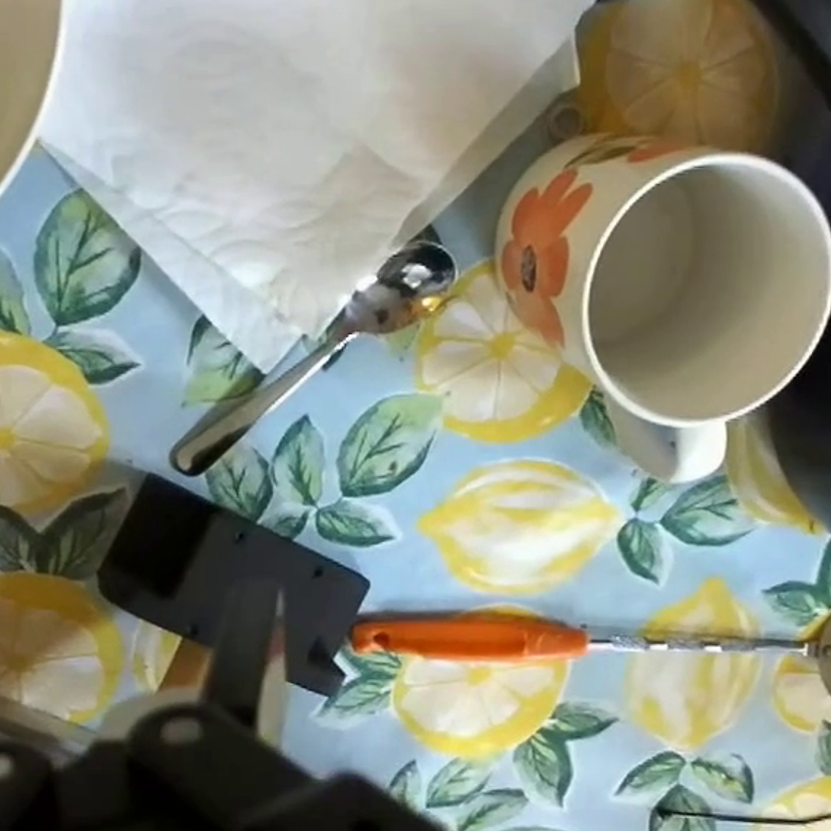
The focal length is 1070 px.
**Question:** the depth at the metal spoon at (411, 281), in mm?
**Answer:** Looks like 379 mm.

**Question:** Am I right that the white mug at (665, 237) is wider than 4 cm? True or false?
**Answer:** true

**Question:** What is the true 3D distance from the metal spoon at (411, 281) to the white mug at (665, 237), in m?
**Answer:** Best guess: 0.101 m.

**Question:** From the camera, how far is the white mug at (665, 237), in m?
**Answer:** Looks like 0.402 m.

